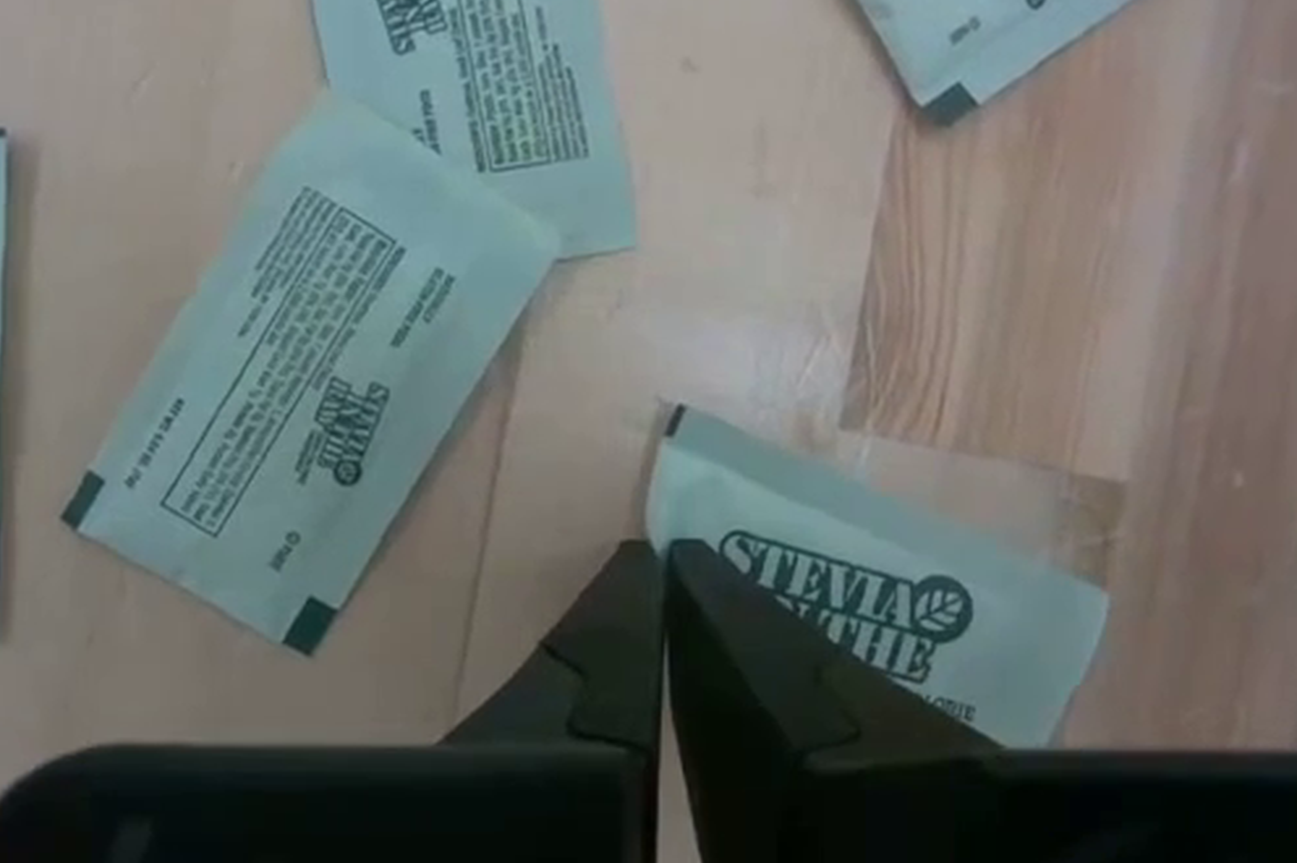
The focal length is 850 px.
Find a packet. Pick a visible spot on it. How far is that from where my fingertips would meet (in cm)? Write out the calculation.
Where the fingertips would meet: at (664, 576), depth ≈ 10.9 cm
Packet: at (349, 317), depth ≈ 10.8 cm
Forward = object depth - fingertip depth = 10.8 - 10.9 = -0.1 cm
Right of the fingertips ≈ -4.0 cm
Down from the fingertips ≈ -3.3 cm
Total distance = sqrt(forward^2 + right^2 + down^2) = sqrt((-0.1)^2 + (-4.0)^2 + (-3.3)^2) = 5.2 cm
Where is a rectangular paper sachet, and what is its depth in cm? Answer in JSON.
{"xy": [976, 14], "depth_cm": 11.4}
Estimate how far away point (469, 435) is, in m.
0.110
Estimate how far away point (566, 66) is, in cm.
11.0
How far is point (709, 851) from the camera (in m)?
0.083
